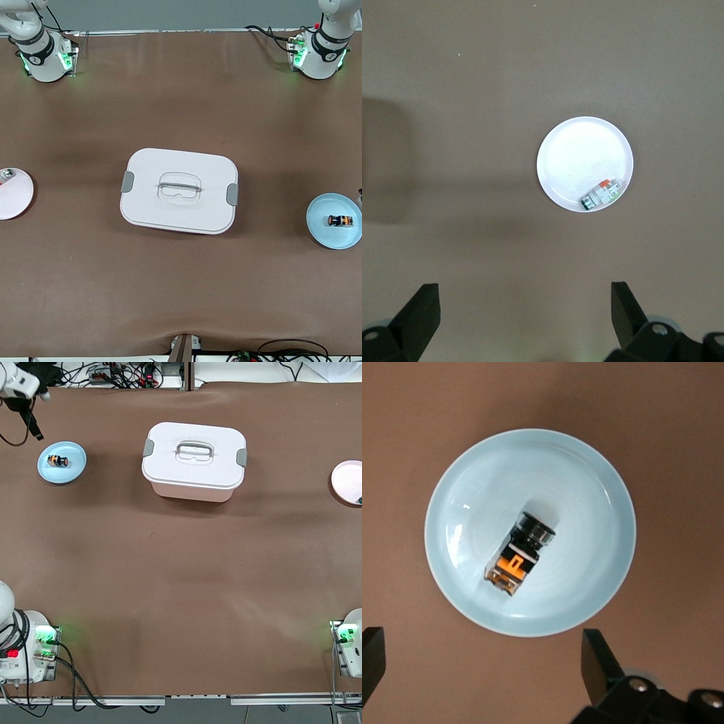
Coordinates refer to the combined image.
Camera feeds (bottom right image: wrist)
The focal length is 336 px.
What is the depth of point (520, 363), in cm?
28.8
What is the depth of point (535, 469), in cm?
29.4
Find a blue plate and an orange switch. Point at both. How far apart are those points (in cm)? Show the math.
Blue plate: pixel (588, 473), depth ≈ 29.4 cm
Orange switch: pixel (520, 553), depth ≈ 27.4 cm
Difference in the image plane ≈ 9.1 cm
Depth difference = 29.4 − 27.4 = 2.0 cm
Total distance = √(difference in the image plane² + depth difference²) = √(9.1² + 2.0²) = 9.3 cm
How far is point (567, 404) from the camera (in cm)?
29.4
